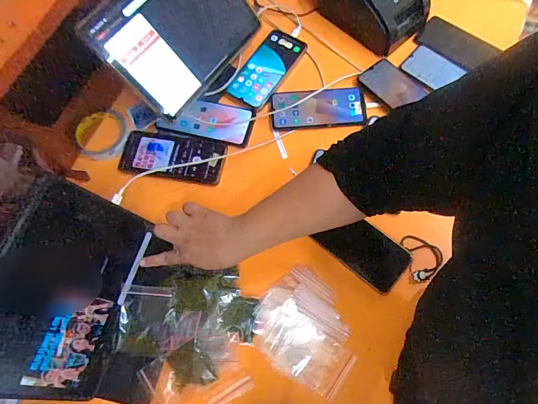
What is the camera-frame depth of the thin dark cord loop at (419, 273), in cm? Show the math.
Edges: (417, 236), (417, 284)
Physical size parallel to the image plane ≈ 7.3 cm
Apparent size = 284 - 236 = 48 px
Focal length ≈ 350 px
Depth = focal length × physical size / apparent size = 350 × 7.3 / 48 = 53.2 cm
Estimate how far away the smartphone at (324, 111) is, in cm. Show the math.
Edges: (271, 112), (365, 105)
Physical size parallel to the image plane ≈ 16.6 cm
Apparent size = √((365 - 271)² + (112 - 105)²) = 94 px
Depth = focal length × physical size / apparent size = 350 × 16.6 / 94 = 61.8 cm
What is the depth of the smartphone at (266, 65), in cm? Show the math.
Edges: (290, 35), (240, 102)
Physical size parallel to the image plane ≈ 15.1 cm
Apparent size = √((290 - 240)² + (102 - 35)²) = 84 px
Depth = focal length × physical size / apparent size = 350 × 15.1 / 84 = 62.9 cm
